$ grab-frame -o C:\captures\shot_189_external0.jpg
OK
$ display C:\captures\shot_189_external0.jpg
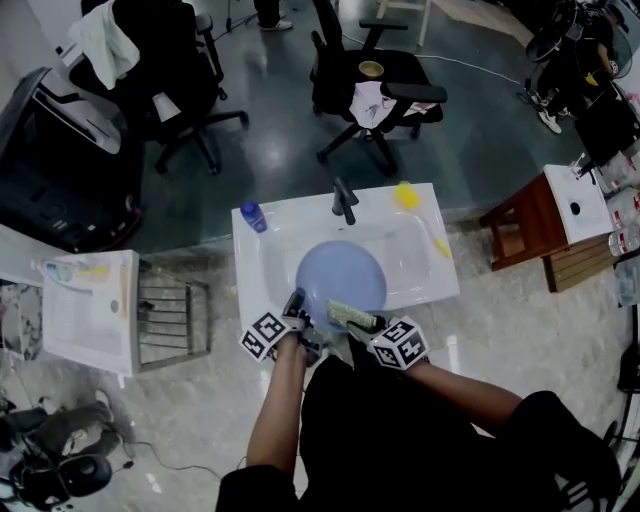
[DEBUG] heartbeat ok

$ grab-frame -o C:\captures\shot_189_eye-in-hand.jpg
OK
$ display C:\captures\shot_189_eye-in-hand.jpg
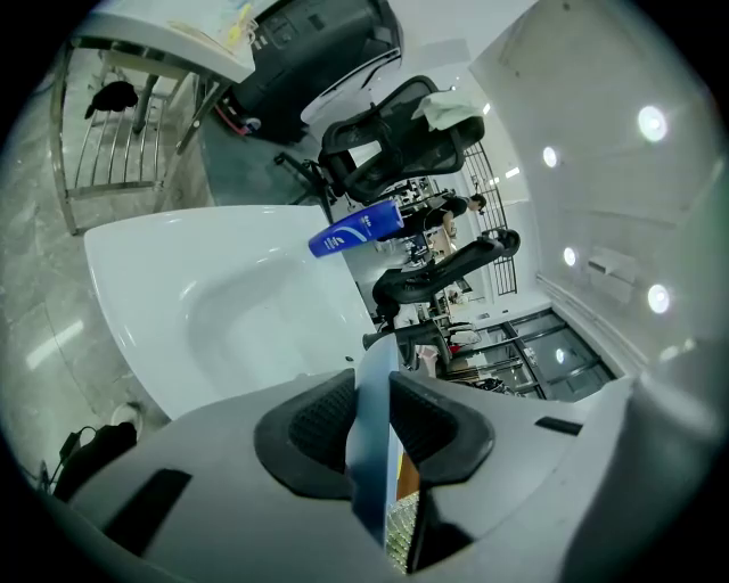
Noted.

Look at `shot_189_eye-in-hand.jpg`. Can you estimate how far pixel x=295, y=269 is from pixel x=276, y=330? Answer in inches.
about 4.3 in
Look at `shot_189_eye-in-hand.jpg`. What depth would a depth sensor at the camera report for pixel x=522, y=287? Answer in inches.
about 189.8 in
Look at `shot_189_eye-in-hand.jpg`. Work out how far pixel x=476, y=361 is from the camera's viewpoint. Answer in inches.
about 160.0 in
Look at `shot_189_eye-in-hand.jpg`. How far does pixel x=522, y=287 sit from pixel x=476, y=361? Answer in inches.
about 127.5 in
